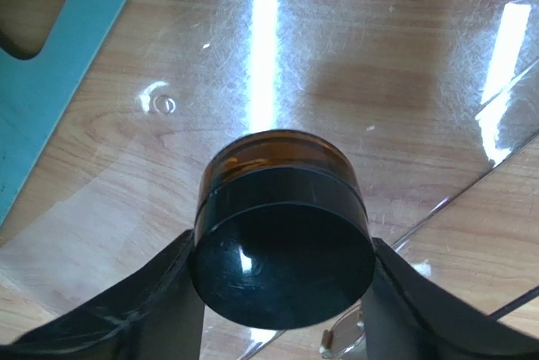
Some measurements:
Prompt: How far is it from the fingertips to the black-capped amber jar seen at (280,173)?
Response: My estimate: 1.4 inches.

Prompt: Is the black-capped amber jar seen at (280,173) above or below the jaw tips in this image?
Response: In the image, the black-capped amber jar seen at (280,173) is above the jaw tips.

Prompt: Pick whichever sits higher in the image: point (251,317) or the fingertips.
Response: In the image, the fingertips appear higher than point (251,317).

